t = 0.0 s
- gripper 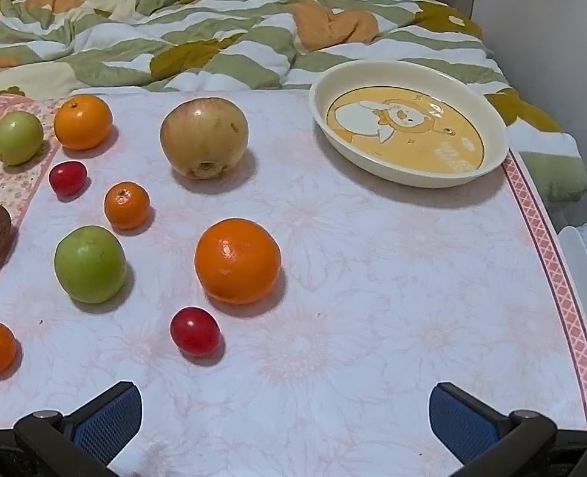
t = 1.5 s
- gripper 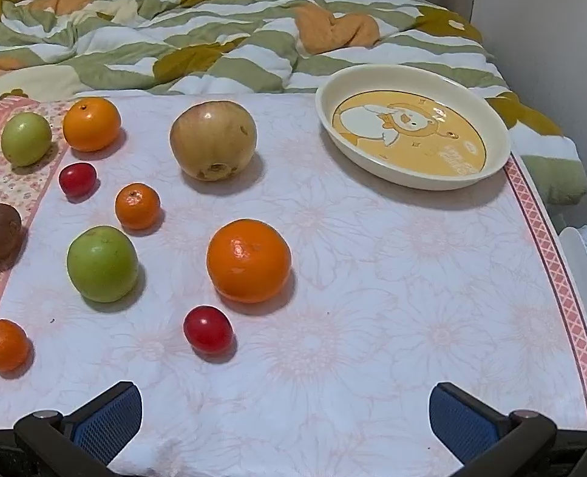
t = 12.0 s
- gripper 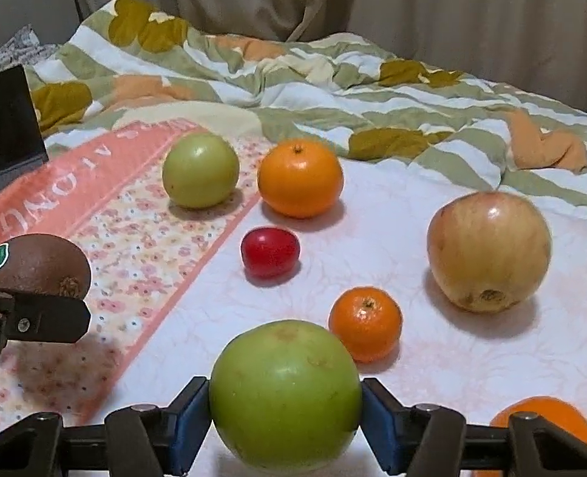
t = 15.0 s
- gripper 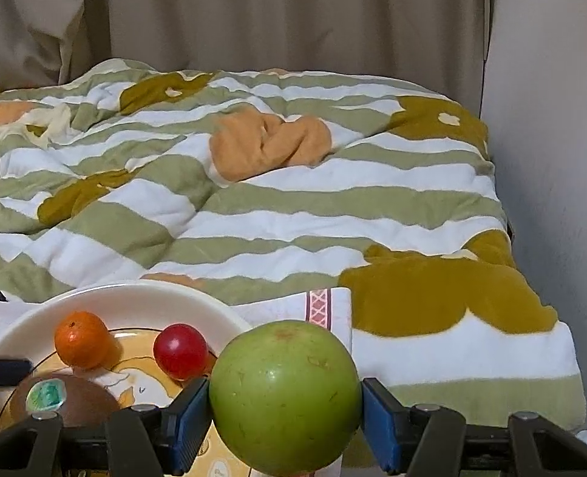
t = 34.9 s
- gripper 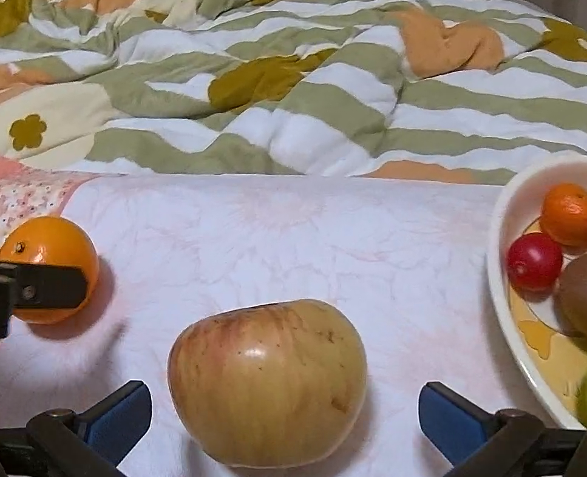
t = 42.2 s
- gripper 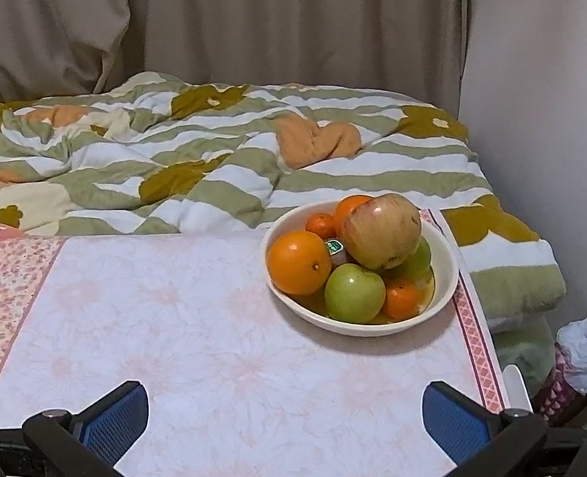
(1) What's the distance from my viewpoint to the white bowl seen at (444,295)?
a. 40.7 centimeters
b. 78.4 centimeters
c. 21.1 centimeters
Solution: a.
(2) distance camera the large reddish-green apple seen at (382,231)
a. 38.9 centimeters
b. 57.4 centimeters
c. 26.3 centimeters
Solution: a.
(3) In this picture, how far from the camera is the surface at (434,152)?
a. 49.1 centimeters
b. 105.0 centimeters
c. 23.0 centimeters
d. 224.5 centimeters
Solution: b.
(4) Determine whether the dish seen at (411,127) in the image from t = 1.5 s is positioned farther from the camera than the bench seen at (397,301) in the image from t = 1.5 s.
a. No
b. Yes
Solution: b.
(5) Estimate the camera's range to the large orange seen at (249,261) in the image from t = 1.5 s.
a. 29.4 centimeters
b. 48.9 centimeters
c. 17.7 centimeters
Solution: a.
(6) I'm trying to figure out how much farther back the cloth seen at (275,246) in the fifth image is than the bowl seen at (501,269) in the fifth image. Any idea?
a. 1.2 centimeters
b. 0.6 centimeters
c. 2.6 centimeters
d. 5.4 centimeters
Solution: d.
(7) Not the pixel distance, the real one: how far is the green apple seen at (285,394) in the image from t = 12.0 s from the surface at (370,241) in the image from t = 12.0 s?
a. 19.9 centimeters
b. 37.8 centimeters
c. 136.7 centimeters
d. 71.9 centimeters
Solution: a.
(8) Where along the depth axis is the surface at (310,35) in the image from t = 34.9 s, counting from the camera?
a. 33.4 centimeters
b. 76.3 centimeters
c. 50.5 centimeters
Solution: b.
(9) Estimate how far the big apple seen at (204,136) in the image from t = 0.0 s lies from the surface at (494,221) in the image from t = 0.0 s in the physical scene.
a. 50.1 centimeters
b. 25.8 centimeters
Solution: b.
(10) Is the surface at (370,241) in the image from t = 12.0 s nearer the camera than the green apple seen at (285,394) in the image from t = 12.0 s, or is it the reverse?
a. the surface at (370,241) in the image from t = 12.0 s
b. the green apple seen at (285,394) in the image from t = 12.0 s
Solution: b.
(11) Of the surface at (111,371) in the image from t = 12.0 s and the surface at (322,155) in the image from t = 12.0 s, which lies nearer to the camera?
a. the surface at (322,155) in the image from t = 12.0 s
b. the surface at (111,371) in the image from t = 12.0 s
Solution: b.
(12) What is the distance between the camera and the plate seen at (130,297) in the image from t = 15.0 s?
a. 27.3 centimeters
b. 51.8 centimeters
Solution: a.
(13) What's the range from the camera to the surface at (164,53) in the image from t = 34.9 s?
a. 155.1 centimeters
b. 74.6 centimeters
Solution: b.
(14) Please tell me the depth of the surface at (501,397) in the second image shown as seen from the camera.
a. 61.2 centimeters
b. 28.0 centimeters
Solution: b.
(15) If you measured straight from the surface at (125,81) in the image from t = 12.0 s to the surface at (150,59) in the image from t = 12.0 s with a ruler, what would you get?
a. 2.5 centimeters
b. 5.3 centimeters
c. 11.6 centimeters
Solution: c.
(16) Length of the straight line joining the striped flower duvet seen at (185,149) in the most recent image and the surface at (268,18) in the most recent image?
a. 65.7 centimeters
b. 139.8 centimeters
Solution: a.
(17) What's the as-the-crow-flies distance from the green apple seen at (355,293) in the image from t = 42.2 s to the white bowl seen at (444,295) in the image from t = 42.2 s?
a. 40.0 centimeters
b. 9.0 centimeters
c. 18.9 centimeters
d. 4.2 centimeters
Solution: b.
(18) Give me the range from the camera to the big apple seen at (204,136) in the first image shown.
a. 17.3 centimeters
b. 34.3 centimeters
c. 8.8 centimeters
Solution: b.
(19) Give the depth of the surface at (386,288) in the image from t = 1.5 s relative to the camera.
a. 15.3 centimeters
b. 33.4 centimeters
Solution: b.
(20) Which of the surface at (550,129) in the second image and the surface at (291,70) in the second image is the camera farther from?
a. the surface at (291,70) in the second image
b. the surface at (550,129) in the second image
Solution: a.
